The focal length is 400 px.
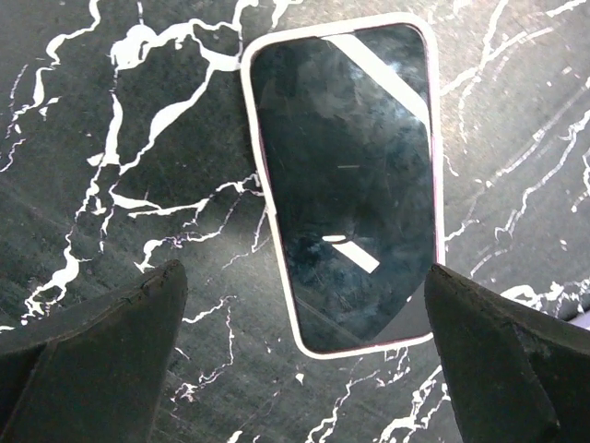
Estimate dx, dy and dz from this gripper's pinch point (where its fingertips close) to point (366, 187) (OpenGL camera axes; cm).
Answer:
(2.8, 3.4, -2.2)

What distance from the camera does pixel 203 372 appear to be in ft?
0.71

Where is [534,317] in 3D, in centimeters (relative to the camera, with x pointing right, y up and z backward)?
(5.7, -2.3, -9.1)

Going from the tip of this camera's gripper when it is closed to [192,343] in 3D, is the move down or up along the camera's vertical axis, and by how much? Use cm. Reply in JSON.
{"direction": "down", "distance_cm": 4.5}

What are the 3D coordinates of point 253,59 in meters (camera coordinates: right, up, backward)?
(-0.015, 0.061, -0.150)

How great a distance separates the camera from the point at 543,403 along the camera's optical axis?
72mm

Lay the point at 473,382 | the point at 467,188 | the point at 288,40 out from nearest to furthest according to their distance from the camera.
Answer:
the point at 473,382 < the point at 288,40 < the point at 467,188

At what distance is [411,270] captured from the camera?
0.19 metres

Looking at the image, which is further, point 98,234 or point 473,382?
point 98,234

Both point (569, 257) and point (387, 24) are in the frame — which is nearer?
point (387, 24)

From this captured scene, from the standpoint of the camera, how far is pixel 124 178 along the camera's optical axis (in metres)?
0.18

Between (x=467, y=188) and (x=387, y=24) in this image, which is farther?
(x=467, y=188)

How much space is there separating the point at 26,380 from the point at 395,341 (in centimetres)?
16.8

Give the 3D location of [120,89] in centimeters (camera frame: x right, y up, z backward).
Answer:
(-7.0, 5.3, -16.3)

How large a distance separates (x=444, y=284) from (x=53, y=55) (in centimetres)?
16.9

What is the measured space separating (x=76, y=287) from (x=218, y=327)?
71 millimetres

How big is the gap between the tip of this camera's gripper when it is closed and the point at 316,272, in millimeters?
36

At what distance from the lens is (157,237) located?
0.19 meters

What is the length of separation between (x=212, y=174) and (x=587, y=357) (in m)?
0.15

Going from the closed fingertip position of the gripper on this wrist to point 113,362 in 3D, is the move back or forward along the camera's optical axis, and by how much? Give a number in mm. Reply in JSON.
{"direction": "back", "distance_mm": 51}

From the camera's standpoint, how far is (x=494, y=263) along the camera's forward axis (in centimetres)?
19.7

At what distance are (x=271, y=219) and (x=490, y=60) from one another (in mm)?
114

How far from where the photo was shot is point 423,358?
0.712 ft

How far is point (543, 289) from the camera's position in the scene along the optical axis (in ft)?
0.67

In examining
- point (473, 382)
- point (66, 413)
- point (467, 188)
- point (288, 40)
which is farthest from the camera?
point (467, 188)

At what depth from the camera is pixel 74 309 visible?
101 millimetres

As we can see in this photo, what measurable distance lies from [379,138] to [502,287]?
107 mm
